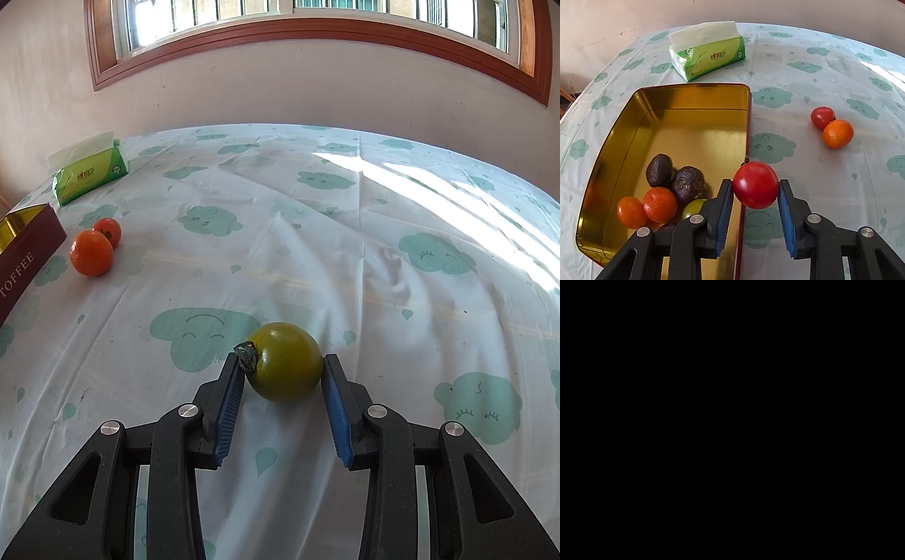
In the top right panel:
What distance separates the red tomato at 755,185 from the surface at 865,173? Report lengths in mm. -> 174 mm
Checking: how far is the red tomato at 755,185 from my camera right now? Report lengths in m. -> 0.11 m
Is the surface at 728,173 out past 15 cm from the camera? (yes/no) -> yes
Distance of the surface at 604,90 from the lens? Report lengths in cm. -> 35 cm
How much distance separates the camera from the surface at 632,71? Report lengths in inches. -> 15 in
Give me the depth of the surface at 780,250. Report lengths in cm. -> 15 cm
